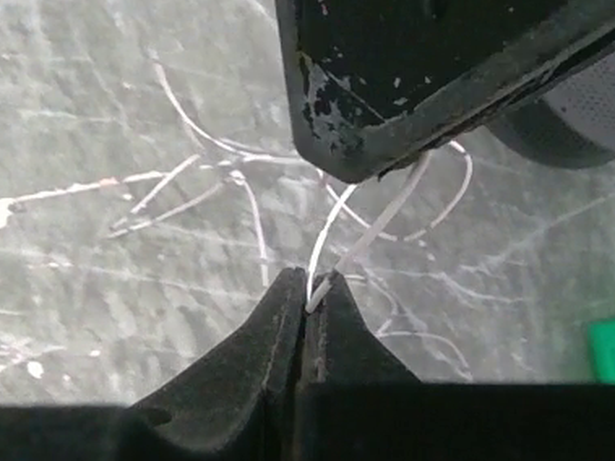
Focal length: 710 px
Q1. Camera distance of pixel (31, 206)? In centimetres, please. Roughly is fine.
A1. 36 cm

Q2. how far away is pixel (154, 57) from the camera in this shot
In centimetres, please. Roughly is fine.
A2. 38 cm

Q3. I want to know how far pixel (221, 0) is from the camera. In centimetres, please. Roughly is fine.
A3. 40 cm

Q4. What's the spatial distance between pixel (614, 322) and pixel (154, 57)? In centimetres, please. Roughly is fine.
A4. 32 cm

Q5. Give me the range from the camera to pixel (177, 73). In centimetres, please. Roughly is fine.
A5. 39 cm

